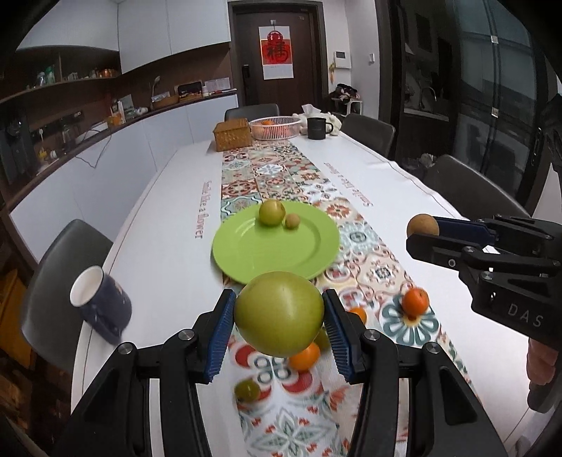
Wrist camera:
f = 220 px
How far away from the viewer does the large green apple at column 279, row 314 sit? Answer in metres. 0.090 metres.
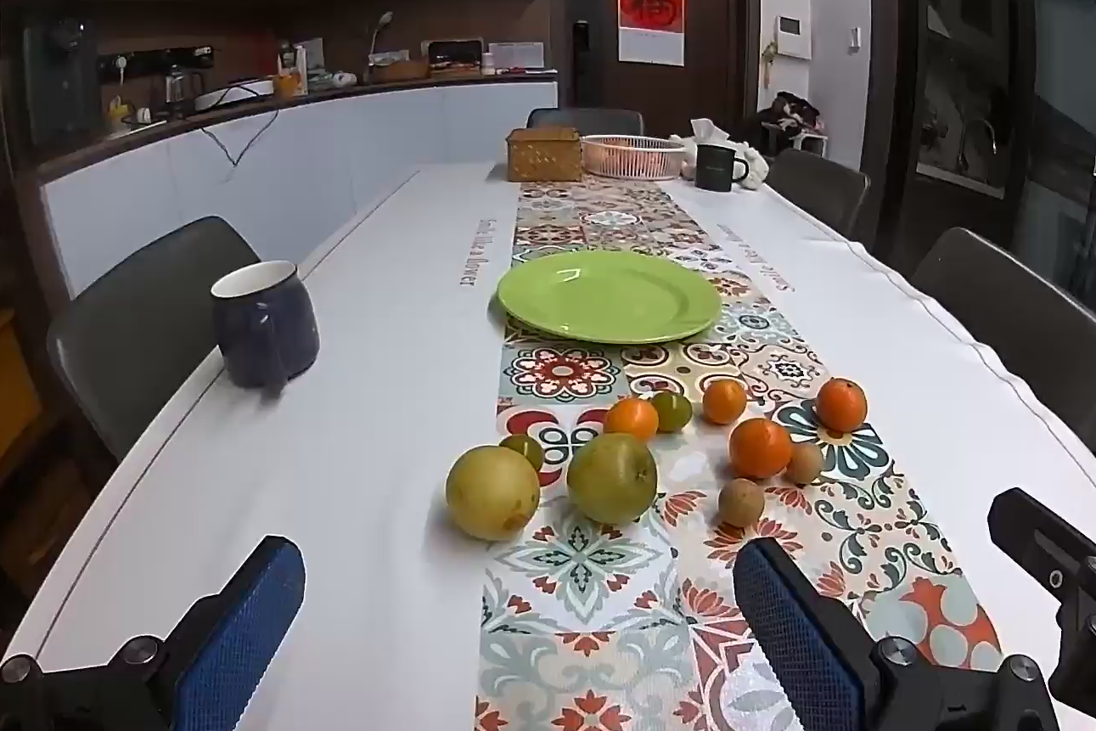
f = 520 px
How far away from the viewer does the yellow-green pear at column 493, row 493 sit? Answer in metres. 0.246 metres.
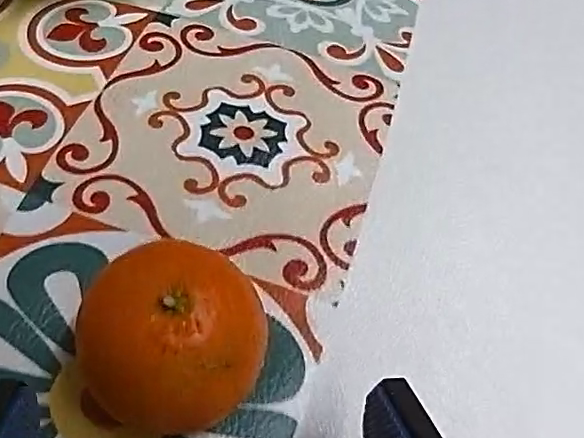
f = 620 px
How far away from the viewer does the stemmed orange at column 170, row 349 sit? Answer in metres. 0.114 metres.
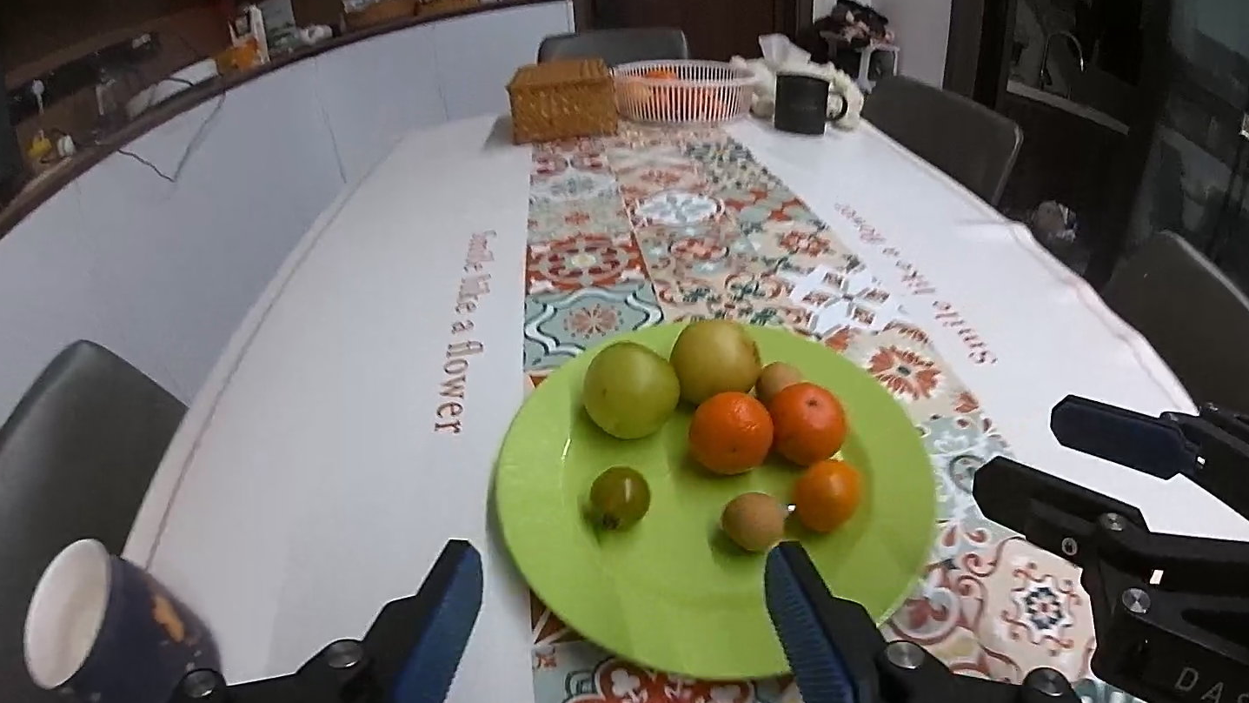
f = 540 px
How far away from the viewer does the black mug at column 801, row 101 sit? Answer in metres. 0.674 metres.
